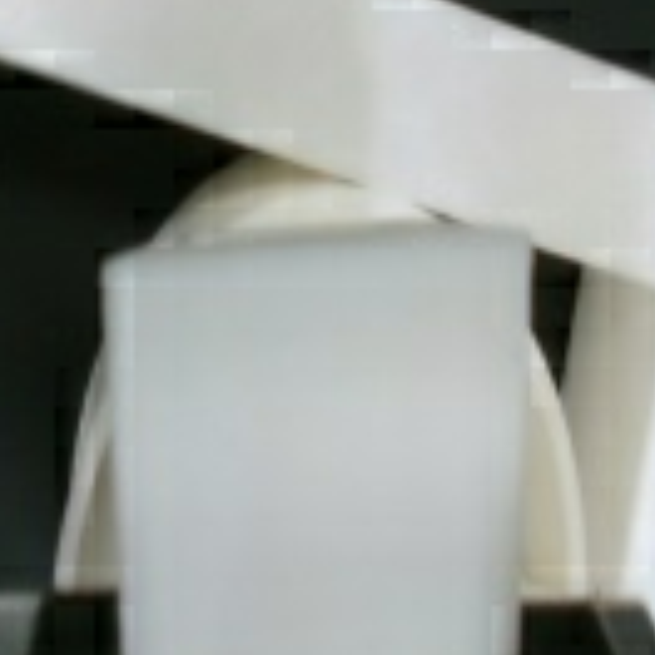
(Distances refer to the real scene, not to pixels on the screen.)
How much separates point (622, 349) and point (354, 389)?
0.10m

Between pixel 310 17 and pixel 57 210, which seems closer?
pixel 310 17

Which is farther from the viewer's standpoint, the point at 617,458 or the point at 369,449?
the point at 617,458

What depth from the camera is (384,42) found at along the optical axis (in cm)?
13.2

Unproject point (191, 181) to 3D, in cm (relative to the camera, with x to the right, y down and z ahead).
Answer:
(-2.8, -1.7, 15.9)

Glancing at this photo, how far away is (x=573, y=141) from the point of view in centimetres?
14.3

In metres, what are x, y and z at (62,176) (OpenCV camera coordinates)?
(-0.053, -0.017, 0.153)

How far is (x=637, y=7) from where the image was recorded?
0.17 metres

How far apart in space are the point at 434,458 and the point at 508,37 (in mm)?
69

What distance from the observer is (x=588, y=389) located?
175 millimetres

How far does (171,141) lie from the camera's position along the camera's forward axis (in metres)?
0.16

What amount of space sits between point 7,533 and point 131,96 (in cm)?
6.9

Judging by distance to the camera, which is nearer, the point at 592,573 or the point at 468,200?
the point at 468,200

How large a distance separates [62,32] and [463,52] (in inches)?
2.65

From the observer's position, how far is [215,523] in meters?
0.08

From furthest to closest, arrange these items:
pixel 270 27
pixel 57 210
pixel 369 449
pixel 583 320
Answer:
pixel 583 320
pixel 57 210
pixel 270 27
pixel 369 449

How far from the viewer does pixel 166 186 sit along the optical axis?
0.16 metres

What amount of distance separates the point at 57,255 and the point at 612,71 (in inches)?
4.24

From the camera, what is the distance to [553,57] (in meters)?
0.14

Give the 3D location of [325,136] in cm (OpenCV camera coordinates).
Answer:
(0.0, -1.8, 13.3)

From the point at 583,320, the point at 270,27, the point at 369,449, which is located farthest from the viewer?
the point at 583,320

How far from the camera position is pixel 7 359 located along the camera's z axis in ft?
0.51

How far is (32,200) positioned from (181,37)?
4.7 centimetres
